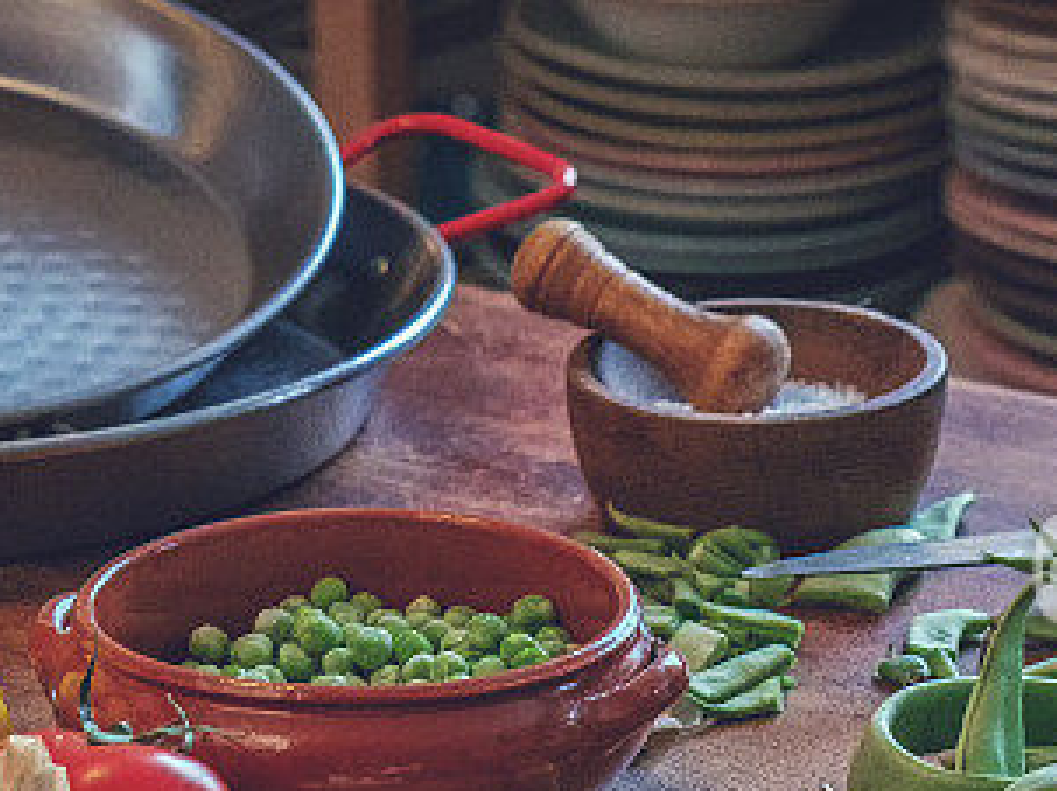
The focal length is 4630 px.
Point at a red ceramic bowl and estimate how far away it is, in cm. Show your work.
Location: (369, 729)
Opposite edges: (33, 645), (663, 708)
Span in the image = √((663 - 33)² + (708 - 645)²) = 633 px
Actual span ≈ 17.4 cm
Distance = focal length · actual span / span in the image = 4630 · 17.4 / 633 = 127.3 cm
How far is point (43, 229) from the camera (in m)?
1.618
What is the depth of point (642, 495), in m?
1.497
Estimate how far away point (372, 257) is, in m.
1.647
